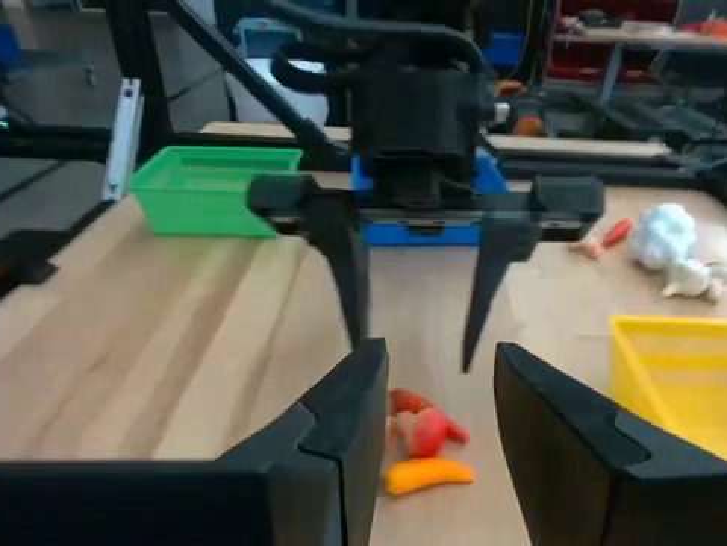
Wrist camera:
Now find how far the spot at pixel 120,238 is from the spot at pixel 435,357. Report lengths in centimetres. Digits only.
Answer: 33.9
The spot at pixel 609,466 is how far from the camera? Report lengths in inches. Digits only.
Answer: 2.3
